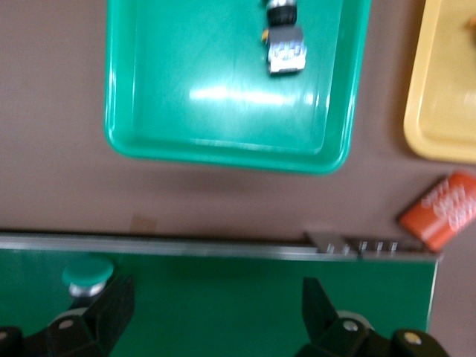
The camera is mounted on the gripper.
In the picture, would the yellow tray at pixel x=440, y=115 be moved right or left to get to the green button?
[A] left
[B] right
A
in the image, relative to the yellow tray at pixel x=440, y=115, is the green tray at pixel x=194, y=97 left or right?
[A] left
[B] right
A
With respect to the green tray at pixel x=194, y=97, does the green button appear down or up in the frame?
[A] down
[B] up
A
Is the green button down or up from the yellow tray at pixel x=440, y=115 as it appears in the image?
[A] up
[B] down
B
